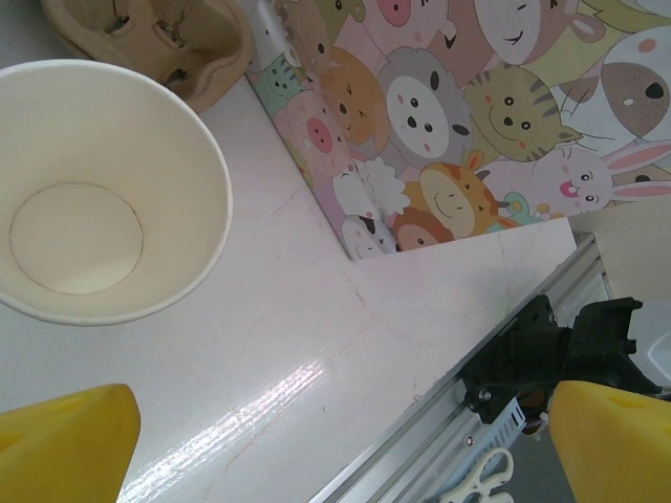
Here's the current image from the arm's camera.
- What's the camera depth reading for the surface at (27, 101)? Reply in plain English.
- Along the camera's viewing axis, the surface at (27, 101) is 13.7 cm out.
- From where this photo was taken, how far away is the surface at (574, 487)? Reply in plain English.
- The distance between the camera and the surface at (574, 487) comes out to 8.6 cm.
- Could you estimate how far the surface at (170, 119) is from the camera? Reply in plain English.
- The camera sees the surface at (170, 119) at a depth of 16.0 cm.
- Estimate the distance between the camera and the surface at (57, 447). Reply in plain English.
- From the look of it, the surface at (57, 447) is 6.9 cm from the camera.
- How far back from the lens is the surface at (273, 126)? Reply in plain English.
- Seen from the camera, the surface at (273, 126) lies at a depth of 34.4 cm.
- Estimate the camera's range to the surface at (421, 286). Reply in plain English.
- The distance between the camera and the surface at (421, 286) comes out to 42.1 cm.
- depth from camera for the surface at (230, 353)
Reply in plain English.
- The z-distance from the camera to the surface at (230, 353) is 29.6 cm.
